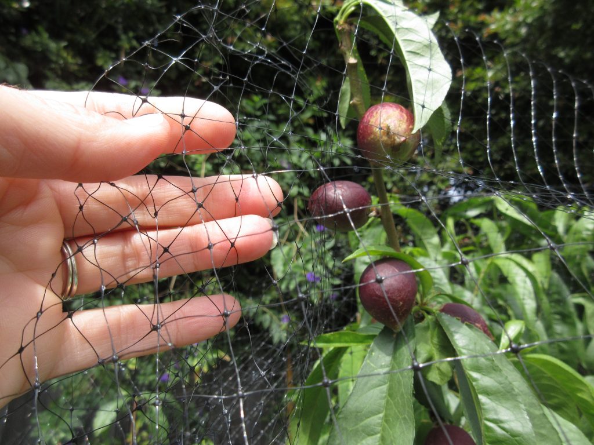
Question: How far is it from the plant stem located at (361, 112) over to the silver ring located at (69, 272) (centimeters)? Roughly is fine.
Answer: Around 13 centimetres

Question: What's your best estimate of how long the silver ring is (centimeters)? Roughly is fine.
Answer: Around 2 centimetres

